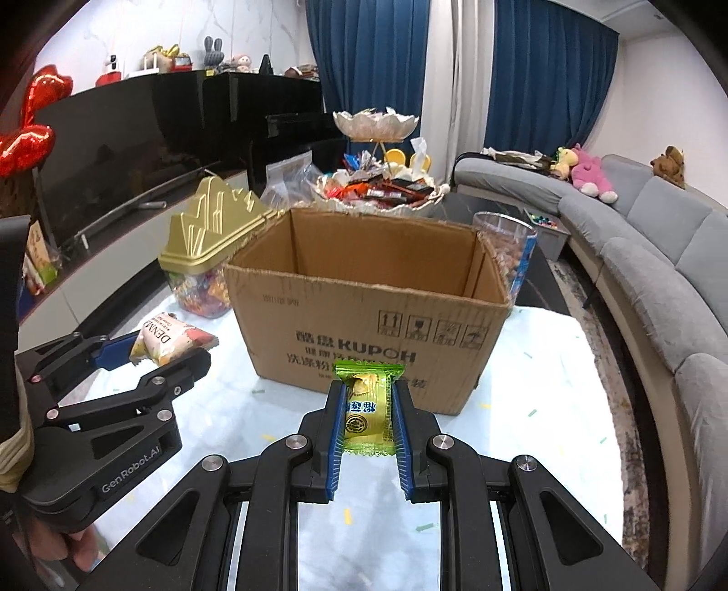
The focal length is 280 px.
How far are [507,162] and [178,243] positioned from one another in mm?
2074

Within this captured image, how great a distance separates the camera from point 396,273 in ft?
1.126

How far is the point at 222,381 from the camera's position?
29.8 cm

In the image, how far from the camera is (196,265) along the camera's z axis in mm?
320

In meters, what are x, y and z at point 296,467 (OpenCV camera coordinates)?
(-0.021, 0.045, 0.071)

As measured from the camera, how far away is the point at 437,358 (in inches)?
8.63

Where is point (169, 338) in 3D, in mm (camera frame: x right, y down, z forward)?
(-114, 15, 131)

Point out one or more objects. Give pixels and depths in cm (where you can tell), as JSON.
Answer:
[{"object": "narrow green-and-yellow wrapped bar", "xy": [367, 409], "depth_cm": 10.7}, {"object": "clear cup", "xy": [510, 246]}, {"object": "open brown cardboard box", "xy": [364, 328], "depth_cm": 21.4}, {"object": "packet", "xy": [171, 339], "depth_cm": 13.2}, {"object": "two-tier shell-shaped snack stand", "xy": [380, 187]}]

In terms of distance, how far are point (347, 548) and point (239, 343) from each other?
0.281m

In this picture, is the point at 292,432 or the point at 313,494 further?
the point at 292,432

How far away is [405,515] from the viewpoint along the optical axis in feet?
0.639

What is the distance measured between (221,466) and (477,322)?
17.6 cm

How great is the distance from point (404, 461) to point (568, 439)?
28.5 centimetres

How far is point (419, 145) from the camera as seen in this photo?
28.16 inches

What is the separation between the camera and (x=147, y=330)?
0.437 ft

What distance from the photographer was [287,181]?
22.32 inches

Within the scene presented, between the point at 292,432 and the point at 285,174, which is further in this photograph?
the point at 285,174

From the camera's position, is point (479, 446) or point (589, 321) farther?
point (589, 321)
